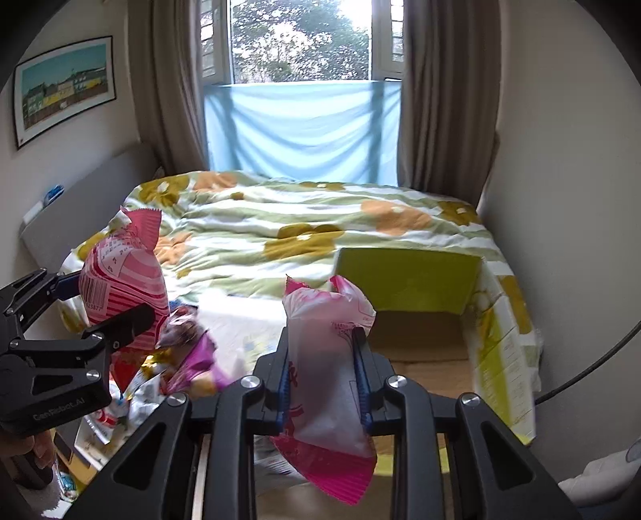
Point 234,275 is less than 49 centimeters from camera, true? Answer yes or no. No.
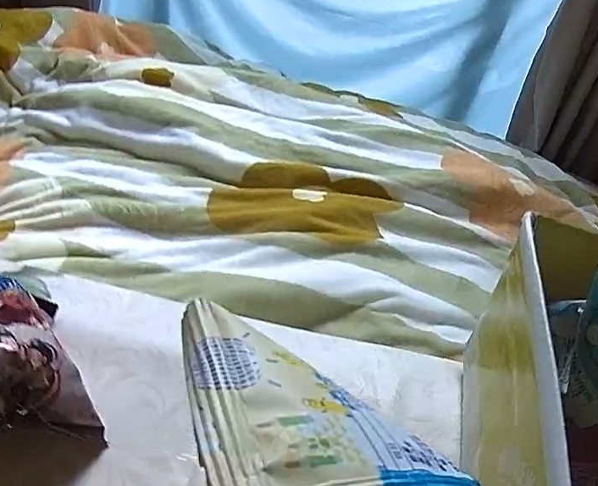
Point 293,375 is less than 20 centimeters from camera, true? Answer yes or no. Yes.
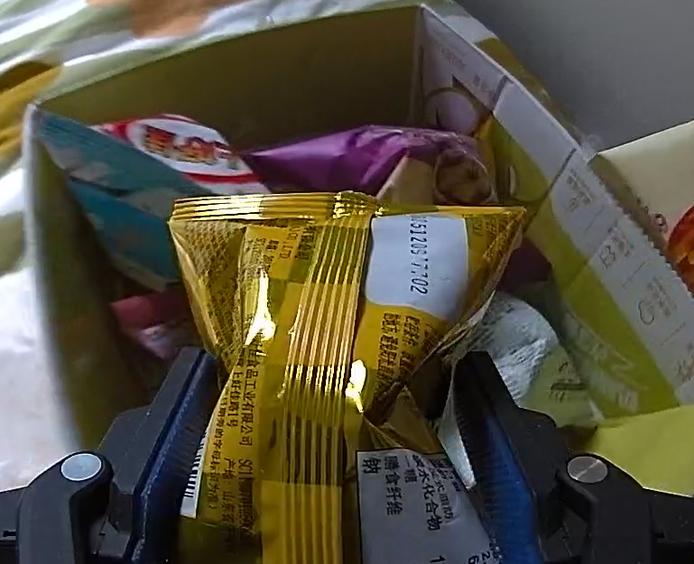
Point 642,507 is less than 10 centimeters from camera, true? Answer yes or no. Yes.
